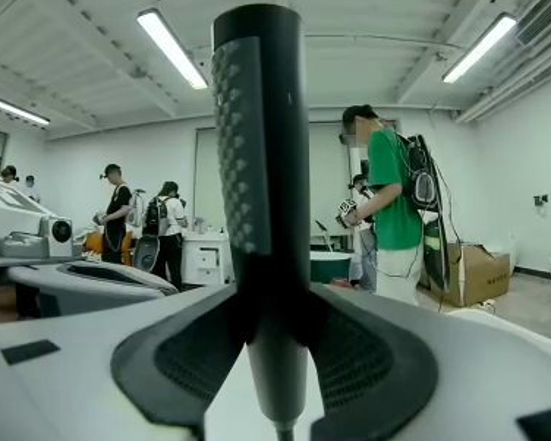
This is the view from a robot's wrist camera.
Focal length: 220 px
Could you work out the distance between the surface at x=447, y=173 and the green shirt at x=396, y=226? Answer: about 316 centimetres
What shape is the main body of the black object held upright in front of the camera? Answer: Roughly cylindrical, like a tube
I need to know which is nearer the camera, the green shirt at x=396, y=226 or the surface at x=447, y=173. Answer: the green shirt at x=396, y=226
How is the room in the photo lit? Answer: It is lit by bright, long tube lights on the ceiling.
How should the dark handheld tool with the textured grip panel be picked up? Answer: Close the gripper around the textured section, keeping the tool upright and clear of its cord.
